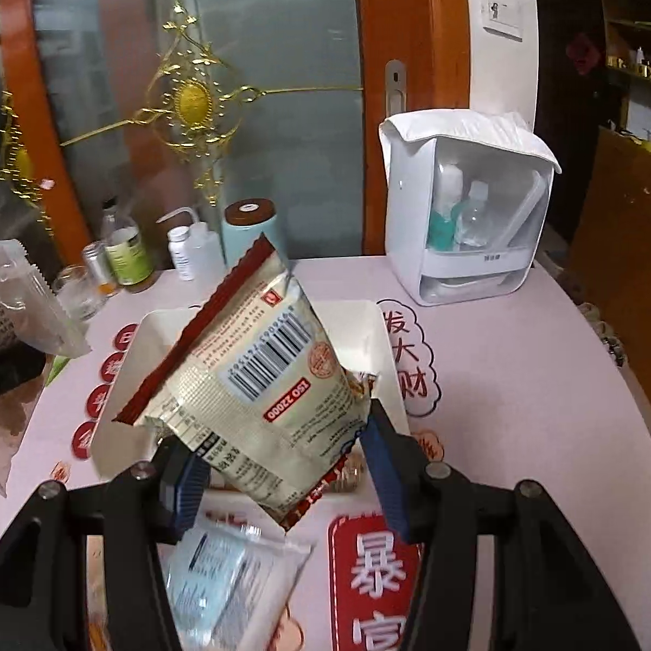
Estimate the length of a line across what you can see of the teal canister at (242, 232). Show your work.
Real size ≈ 9.2 cm
Edge pixels: (222, 236), (278, 227)
Size in the image = √((278 - 222)² + (236 - 227)²) = 57 px
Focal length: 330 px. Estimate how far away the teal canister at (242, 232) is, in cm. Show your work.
Distance from the camera = focal length × real size / size in the image = 330 × 9.2 / 57 = 53.3 cm
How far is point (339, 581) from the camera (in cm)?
23.8
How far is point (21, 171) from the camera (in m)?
0.53
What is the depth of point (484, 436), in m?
0.33
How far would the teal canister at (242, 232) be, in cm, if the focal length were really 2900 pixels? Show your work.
Distance from the camera = focal length × real size / size in the image = 2900 × 9.2 / 57 = 468.1 cm
